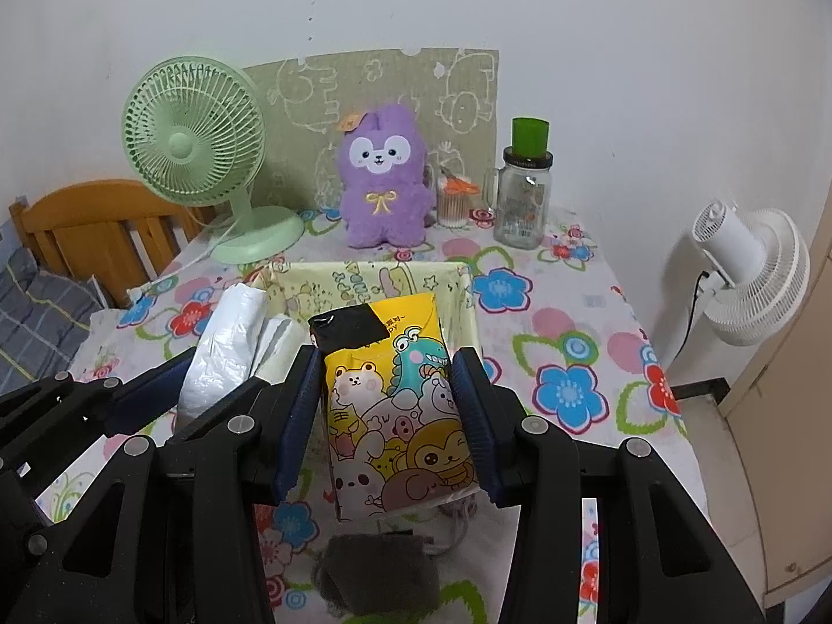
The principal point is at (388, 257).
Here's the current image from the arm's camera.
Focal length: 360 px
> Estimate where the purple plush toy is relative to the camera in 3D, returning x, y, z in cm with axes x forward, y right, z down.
50.6, -0.8, -15.8
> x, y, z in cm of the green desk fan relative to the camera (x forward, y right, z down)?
36.5, -23.5, -17.7
